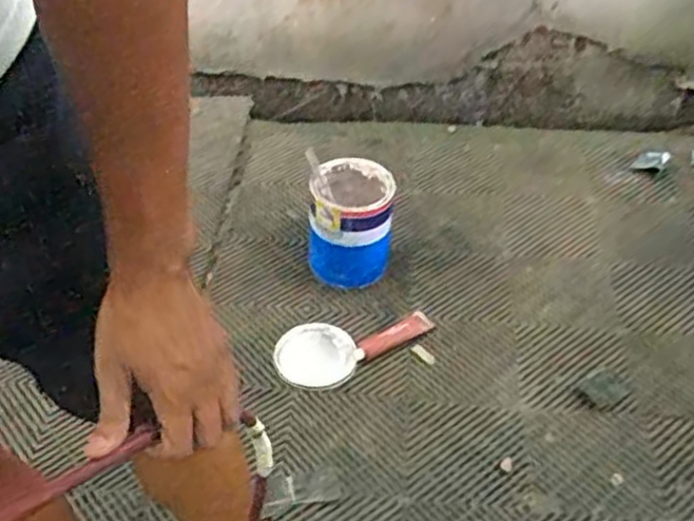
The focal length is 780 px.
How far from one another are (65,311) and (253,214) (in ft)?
4.240

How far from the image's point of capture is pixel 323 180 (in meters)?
1.506

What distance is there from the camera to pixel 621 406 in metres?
1.433

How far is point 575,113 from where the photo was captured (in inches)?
89.42

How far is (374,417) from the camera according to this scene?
4.469 feet

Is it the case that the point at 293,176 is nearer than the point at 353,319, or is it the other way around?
the point at 353,319

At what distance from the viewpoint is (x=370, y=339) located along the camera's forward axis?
57.61 inches

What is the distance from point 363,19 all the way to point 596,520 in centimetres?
145.5

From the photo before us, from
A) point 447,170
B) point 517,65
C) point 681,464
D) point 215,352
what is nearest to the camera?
point 215,352

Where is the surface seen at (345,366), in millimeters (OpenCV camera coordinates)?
(-4, 196, 1430)

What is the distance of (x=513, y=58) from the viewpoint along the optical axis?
2278mm

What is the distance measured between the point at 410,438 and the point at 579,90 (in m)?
1.332

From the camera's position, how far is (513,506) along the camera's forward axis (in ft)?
4.091

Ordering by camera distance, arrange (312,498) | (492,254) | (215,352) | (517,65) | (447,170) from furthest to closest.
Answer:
(517,65) → (447,170) → (492,254) → (312,498) → (215,352)

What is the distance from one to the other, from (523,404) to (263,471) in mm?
711

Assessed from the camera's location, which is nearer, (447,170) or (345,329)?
(345,329)

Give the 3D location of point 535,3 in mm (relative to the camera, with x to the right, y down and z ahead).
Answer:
(521, -711, 2219)

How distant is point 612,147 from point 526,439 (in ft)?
3.224

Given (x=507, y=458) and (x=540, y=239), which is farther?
(x=540, y=239)

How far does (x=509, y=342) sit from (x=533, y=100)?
103.9cm

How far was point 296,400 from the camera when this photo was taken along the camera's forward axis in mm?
1379

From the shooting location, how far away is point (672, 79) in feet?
8.138

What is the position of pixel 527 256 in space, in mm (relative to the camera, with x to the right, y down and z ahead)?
(427, -7, 1869)
